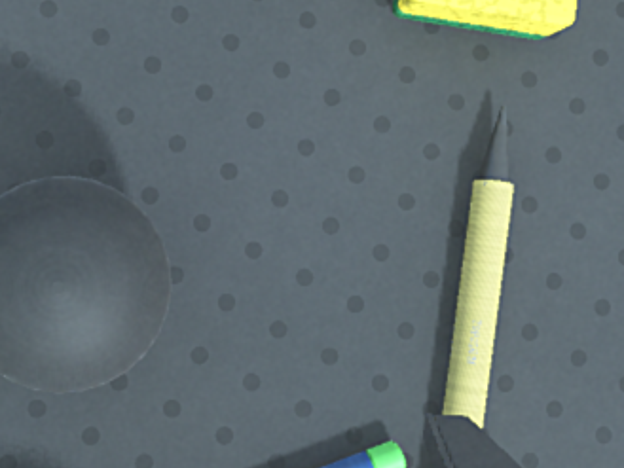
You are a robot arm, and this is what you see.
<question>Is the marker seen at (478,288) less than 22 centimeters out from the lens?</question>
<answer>No.</answer>
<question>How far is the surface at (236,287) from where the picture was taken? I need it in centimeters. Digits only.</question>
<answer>31.2</answer>
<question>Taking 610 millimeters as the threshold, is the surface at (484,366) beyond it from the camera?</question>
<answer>No.</answer>
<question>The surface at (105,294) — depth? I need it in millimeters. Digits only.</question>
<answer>240</answer>
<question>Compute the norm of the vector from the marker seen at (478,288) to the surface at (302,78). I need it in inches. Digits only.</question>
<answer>3.7</answer>
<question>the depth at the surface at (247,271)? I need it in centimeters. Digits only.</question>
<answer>31.3</answer>
